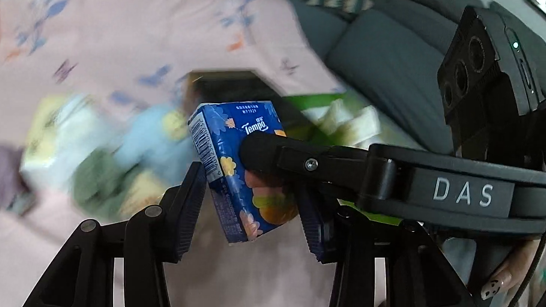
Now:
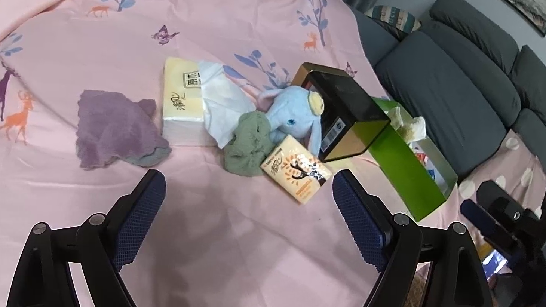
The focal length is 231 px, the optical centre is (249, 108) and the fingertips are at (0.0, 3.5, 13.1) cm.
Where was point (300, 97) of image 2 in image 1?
[150, 122]
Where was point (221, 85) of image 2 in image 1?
[83, 120]
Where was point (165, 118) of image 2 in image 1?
[23, 167]
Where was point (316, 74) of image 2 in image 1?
[203, 84]
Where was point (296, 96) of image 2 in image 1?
[144, 121]
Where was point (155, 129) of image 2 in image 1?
[16, 178]
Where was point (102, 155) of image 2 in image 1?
out of view
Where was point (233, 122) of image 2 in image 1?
[76, 165]
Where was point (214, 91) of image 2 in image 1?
[73, 129]
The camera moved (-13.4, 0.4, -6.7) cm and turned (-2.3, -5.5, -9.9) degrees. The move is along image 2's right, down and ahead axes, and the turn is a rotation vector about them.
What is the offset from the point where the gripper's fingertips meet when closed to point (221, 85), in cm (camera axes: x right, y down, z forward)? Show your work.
Same point in image 1: (83, 120)
Lens distortion: too large to triangulate
Depth: about 30.1 cm
Right of the camera = (x - centre x) * depth / focal length = (221 - 249) * 30.1 / 231 = -3.6 cm
Down from the camera = (y - centre y) * depth / focal length = (85 - 108) * 30.1 / 231 = -3.0 cm
From the fingertips = (right, down, depth) - fingertips = (-3.6, -3.0, 30.1) - (0.0, 3.5, 13.1) = (-3.6, -6.5, 17.0) cm
Between the fingers? no
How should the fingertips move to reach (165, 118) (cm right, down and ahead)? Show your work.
Same point in image 1: (23, 167)
Lens distortion: too large to triangulate
Depth: about 23.4 cm
Right of the camera: about -9.0 cm
Down from the camera: about 1.1 cm
From the fingertips = (right, down, depth) - fingertips = (-9.0, 1.1, 23.4) - (0.0, 3.5, 13.1) = (-9.0, -2.4, 10.3) cm
Between the fingers? no
